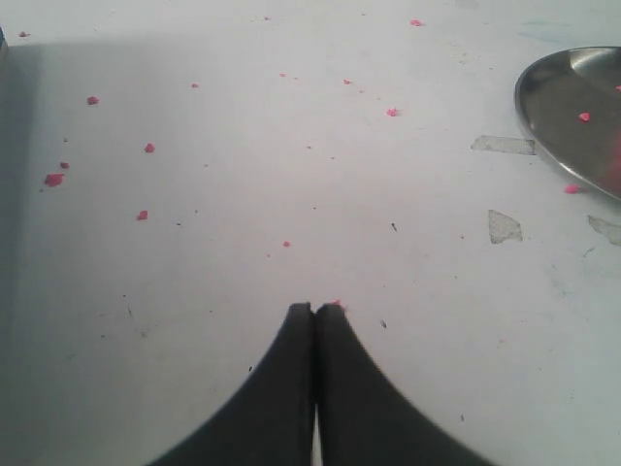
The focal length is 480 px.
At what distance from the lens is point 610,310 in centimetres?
27.1

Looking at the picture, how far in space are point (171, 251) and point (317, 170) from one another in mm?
122

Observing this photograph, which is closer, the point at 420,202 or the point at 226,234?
the point at 226,234

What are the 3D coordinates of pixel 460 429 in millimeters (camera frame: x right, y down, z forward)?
(70, 101, 224)

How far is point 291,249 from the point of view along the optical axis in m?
0.298

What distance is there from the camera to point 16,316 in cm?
25.9

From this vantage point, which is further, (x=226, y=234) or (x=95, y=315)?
(x=226, y=234)

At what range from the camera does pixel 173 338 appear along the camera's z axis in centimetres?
25.3

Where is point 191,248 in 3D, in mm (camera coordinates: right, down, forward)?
(-73, 23, 296)

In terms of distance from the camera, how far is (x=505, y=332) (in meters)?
0.260

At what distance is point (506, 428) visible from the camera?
0.737 feet

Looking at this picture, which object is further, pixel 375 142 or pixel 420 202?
pixel 375 142

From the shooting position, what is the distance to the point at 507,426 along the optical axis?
22.5 centimetres

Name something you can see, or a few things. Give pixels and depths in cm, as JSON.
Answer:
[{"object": "steel plate", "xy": [572, 97], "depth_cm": 42.7}]

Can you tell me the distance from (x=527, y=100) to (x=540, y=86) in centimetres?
3.6

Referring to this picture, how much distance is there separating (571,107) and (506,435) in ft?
1.003

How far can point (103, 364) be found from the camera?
0.793 ft

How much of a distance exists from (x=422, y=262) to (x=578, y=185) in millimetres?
145
